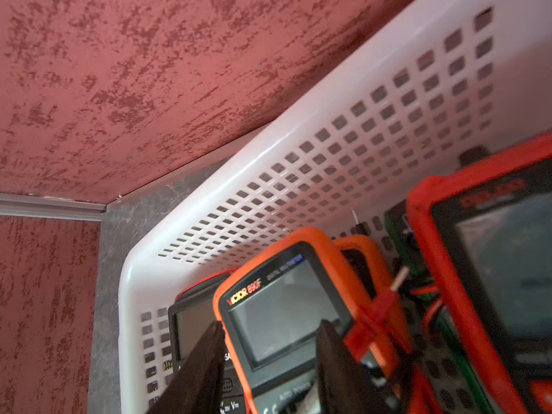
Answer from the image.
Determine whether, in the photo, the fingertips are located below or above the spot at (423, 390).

above

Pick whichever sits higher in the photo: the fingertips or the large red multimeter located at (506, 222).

the large red multimeter located at (506, 222)

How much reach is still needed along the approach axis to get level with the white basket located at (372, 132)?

2.7 in

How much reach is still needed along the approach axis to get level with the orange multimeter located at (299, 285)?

1.1 in

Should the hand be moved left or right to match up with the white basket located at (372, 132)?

right

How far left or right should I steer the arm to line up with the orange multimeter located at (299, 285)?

right by 0.6 in

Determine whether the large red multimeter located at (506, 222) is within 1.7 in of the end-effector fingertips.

no

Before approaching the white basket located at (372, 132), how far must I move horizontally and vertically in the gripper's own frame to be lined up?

right by 2.3 in; up by 2.5 in

